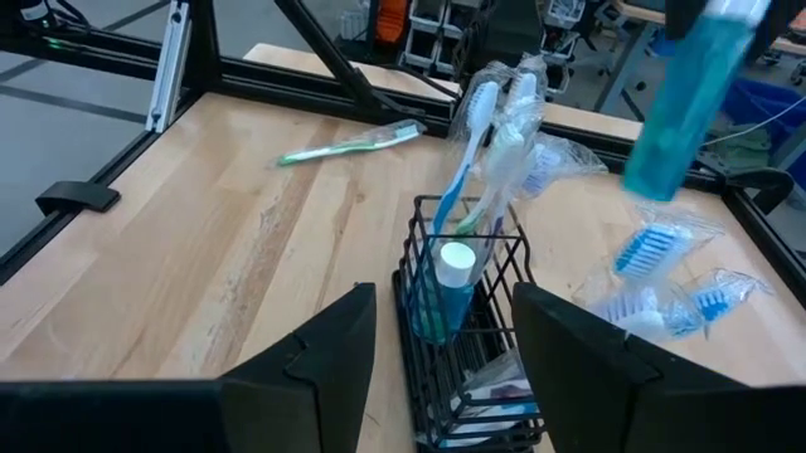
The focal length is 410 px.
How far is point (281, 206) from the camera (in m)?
0.41
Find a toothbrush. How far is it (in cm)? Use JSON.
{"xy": [485, 95], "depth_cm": 25.8}
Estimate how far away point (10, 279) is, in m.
0.30
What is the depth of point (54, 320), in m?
0.29
